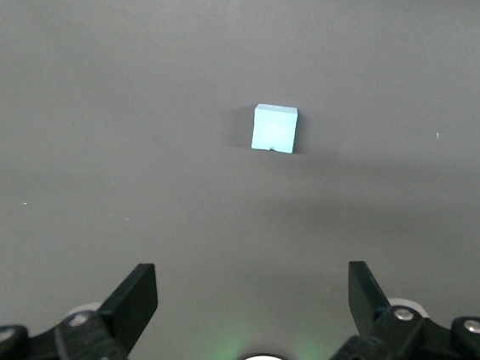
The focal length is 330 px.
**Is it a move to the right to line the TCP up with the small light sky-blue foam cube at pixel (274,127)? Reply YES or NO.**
YES

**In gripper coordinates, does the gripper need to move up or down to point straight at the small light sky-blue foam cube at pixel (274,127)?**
Move up.

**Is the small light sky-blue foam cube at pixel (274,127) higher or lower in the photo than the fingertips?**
The small light sky-blue foam cube at pixel (274,127) is higher in the photo.

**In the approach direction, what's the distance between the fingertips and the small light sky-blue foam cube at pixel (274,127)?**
33.9 centimeters more.

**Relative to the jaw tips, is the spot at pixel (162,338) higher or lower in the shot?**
The spot at pixel (162,338) is lower in the shot.

